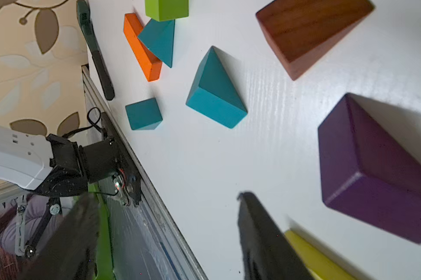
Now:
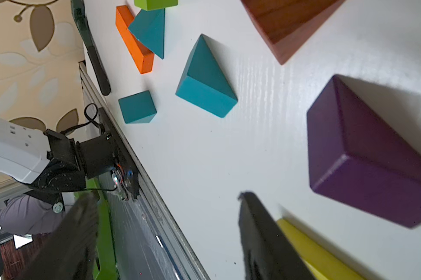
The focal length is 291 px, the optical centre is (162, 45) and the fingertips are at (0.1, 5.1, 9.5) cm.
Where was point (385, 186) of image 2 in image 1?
[397, 203]
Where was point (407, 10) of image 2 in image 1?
[420, 36]
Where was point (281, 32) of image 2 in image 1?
[297, 52]
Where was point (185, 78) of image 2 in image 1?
[195, 89]
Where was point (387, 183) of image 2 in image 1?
[399, 201]
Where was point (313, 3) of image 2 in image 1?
[328, 25]
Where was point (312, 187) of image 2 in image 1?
[324, 201]
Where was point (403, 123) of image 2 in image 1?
[413, 143]
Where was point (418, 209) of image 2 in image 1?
out of view
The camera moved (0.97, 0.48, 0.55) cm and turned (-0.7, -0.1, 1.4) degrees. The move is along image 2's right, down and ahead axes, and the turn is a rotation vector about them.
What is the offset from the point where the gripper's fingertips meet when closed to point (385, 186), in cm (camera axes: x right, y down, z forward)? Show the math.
In image 1: (397, 203)
Lens distortion: small
With the camera's turn undone = (397, 203) rotated by (0.7, 0.1, -1.4) degrees = (400, 193)
Parallax in x = 400 - 385 = 15 px
Pixels from centre = 400 - 162 = 238 px
Depth = (focal length · move right - pixels from centre · move ahead) / parallax = (291 · 0.97 - 238 · 0.55) / 15 = (282.27 - 130.9) / 15 = 151.37 / 15 = 10.1 cm
Right of the camera ≈ 7.7 cm
Down from the camera ≈ 4.6 cm
Offset = (right, down, depth) - fingertips = (7.7, 4.6, 10.1) - (0.1, 5.1, 9.5) = (7.6, -0.5, 0.6) cm
Would the fingertips close on that exact spot? no
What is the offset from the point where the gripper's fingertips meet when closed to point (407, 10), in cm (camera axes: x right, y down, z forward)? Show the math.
In image 1: (420, 36)
Lens distortion: small, but non-square pixels can throw off triangulation
Estimated depth ≈ 10.6 cm
Right of the camera = (x - centre x) · depth / focal length = (407 - 162) · 10.6 / 291 = 8.9 cm
Down from the camera = (y - centre y) · depth / focal length = (10 - 45) · 10.6 / 291 = -1.3 cm
Offset = (right, down, depth) - fingertips = (8.9, -1.3, 10.6) - (0.1, 5.1, 9.5) = (8.8, -6.4, 1.1) cm
Would the fingertips close on that exact spot? no
